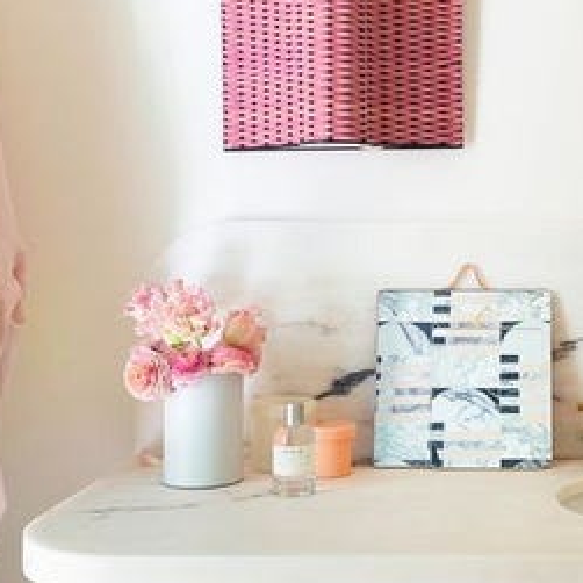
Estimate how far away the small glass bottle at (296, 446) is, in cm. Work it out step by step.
Edges: (293, 399), (293, 494)
Actual span ≈ 12.5 cm
Span in pixels = 494 − 399 = 95 px
Focal length ≈ 1180 px
Depth = focal length × actual span / span in pixels = 1180 × 12.5 / 95 = 155.3 cm
